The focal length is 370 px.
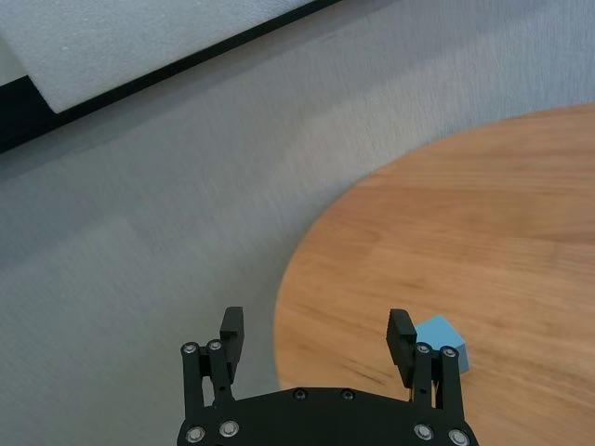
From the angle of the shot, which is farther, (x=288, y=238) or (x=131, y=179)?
(x=288, y=238)

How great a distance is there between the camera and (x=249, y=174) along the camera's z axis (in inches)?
19.97

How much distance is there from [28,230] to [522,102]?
2.527 feet

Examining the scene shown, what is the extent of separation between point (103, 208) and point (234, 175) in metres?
0.172

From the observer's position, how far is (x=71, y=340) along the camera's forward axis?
51.4cm

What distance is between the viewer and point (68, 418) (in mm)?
563

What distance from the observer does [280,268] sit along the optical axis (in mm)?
584

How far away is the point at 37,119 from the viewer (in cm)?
37.4

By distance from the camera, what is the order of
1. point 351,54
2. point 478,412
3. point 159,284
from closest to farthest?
point 478,412 → point 351,54 → point 159,284

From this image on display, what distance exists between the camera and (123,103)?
42.0 centimetres

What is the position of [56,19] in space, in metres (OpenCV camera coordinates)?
(-0.222, -0.194, 0.339)

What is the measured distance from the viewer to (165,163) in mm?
464

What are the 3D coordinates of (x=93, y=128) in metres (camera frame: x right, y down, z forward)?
(-0.232, -0.114, 0.420)

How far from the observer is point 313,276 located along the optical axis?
41.4 cm

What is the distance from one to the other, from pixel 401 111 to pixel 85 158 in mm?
436

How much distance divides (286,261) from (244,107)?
244 mm

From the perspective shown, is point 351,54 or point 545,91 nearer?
point 351,54

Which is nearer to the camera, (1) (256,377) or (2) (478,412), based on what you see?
(2) (478,412)

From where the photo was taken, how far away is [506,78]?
58.9 centimetres

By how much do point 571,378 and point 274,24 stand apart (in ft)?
1.397

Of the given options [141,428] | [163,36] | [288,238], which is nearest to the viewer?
[163,36]

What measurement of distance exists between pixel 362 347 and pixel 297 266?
15.0 centimetres

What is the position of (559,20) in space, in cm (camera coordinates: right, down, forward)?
(42.6, -33.0, 58.0)
